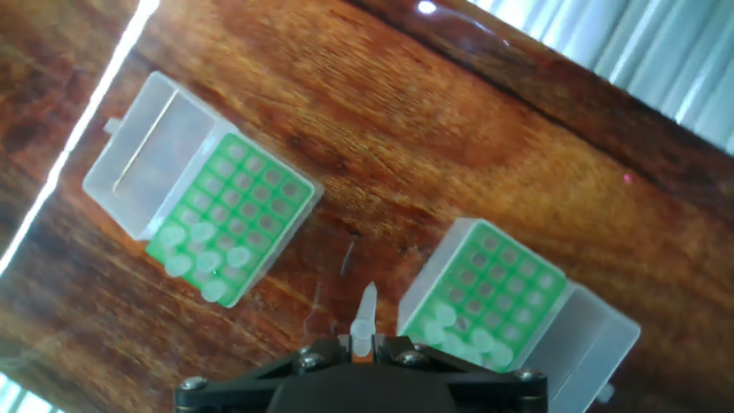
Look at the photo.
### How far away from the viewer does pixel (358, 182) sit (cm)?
55.2 cm

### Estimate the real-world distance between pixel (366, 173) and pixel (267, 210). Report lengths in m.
0.157 m

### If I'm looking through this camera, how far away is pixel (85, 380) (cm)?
56.5 cm

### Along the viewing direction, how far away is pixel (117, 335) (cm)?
56.3 cm

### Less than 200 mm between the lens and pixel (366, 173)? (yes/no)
no

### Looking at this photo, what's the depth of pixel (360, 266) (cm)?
55.5 cm

